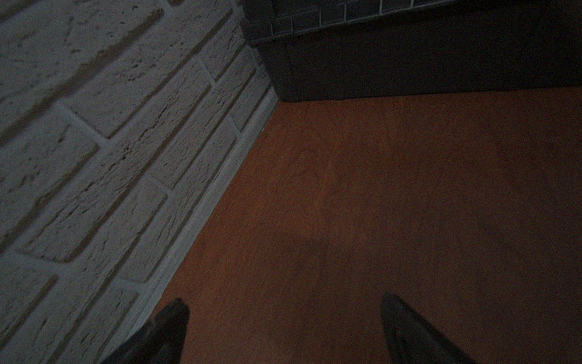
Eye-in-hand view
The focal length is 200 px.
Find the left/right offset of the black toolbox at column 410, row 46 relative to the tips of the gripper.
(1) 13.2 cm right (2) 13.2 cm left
(1)

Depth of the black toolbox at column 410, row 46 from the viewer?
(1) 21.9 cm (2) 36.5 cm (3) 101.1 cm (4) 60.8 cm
(1)

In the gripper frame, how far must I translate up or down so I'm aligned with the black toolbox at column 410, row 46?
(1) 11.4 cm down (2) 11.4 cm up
(2)

